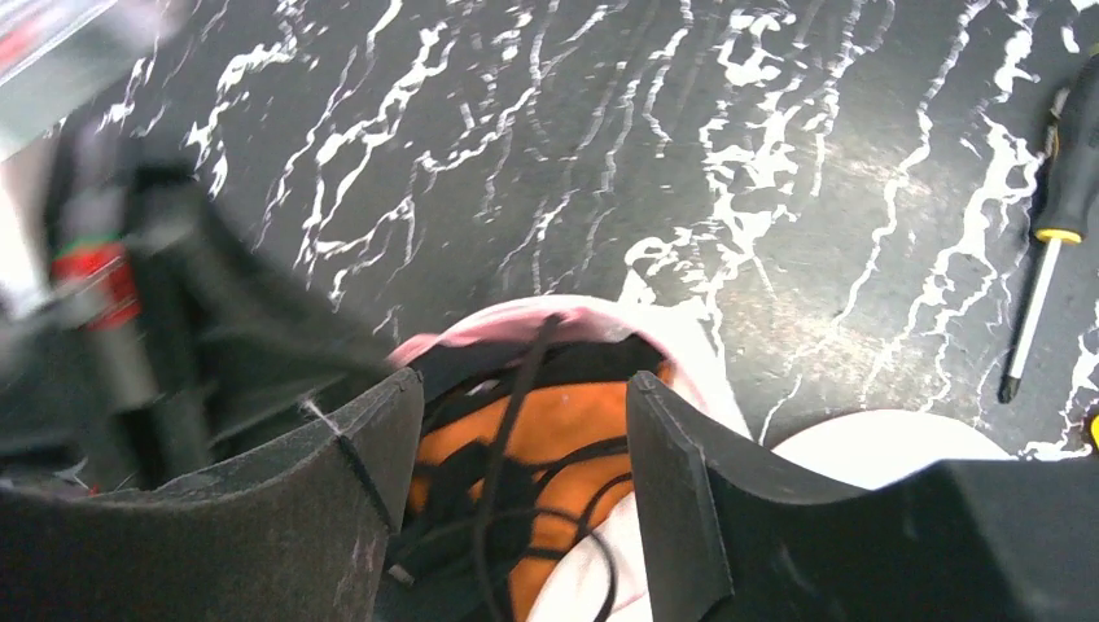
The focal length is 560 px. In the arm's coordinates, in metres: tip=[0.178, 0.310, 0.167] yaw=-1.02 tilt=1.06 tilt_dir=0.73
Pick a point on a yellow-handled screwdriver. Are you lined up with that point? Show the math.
Yellow-handled screwdriver: at (1073, 145)
Where the gripper would land if it went straight down: (590, 391)
Gap right in the picture ≈ 0.201 m
Gap up in the picture ≈ 0.101 m
Picture right, in the arm's axes = (cos(yaw), sin(yaw)) = (cos(-1.02), sin(-1.02)) = (0.523, -0.852)
Picture up, in the arm's axes = (-sin(yaw), cos(yaw)) = (0.852, 0.523)
Move = gap right · picture right + gap up · picture up = 0.201 · (0.523, -0.852) + 0.101 · (0.852, 0.523) = (0.191, -0.118) m
New position = tip + move = (0.178, 0.310) + (0.191, -0.118) = (0.369, 0.192) m
Distance to move = √(0.191² + (-0.118)²) = 0.225 m
Lined up (within 0.02 m)? 0.225 ≥ 0.02, so no
